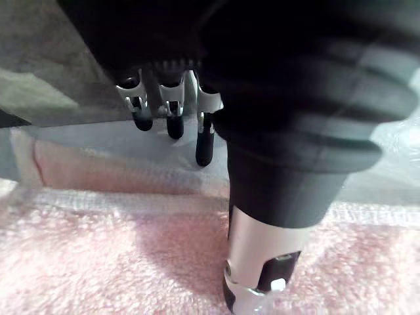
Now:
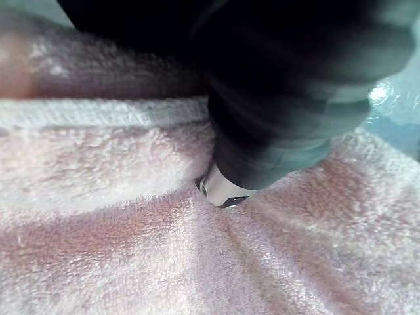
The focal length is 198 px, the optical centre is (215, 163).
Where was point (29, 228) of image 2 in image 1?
out of view
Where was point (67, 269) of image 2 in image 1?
out of view
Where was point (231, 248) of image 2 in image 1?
out of view
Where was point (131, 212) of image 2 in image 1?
out of view
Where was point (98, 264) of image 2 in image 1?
out of view
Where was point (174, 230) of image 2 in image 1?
out of view
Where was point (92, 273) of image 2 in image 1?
out of view
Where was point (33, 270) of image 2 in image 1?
out of view
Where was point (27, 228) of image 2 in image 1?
out of view
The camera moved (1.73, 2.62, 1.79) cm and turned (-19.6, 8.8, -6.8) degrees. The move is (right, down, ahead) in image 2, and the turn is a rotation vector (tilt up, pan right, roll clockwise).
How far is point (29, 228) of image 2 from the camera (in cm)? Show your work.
Match in image 1: out of view, so can't triangulate
Depth ≈ 10.0 cm
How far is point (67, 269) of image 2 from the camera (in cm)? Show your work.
Match in image 1: out of view, so can't triangulate
Depth ≈ 9.8 cm
